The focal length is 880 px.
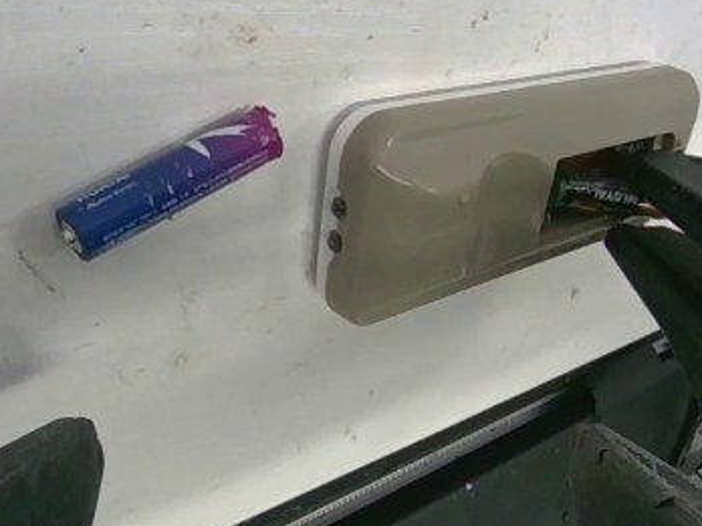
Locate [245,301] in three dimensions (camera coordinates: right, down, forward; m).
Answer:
(-0.023, 0.009, 0.193)

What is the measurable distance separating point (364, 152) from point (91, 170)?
0.182ft

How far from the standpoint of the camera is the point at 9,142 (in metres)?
0.142

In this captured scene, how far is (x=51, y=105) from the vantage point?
0.145 metres

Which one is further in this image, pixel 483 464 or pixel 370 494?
pixel 483 464

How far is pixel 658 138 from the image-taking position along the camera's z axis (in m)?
0.245

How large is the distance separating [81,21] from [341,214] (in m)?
0.069

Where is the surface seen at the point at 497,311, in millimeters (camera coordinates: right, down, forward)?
(45, 15, 269)

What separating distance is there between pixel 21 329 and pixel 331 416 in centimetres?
9.9

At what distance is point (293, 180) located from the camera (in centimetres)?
18.8

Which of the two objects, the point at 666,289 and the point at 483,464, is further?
the point at 483,464

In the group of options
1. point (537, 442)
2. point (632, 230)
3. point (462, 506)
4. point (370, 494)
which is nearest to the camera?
point (632, 230)

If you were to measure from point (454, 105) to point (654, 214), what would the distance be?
0.286 feet

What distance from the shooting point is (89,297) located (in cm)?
16.5

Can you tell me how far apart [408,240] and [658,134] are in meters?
0.094

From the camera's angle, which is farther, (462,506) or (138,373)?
(462,506)

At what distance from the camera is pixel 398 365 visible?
245 mm

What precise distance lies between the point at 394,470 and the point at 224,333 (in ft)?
0.343

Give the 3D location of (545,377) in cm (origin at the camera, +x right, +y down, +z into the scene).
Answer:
(7.0, 4.2, 31.2)

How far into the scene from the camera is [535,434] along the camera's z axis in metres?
0.341

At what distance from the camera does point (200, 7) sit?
6.12 inches

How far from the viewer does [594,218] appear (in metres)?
0.240

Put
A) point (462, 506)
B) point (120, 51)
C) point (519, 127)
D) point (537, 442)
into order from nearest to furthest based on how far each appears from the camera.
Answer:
point (120, 51), point (519, 127), point (462, 506), point (537, 442)
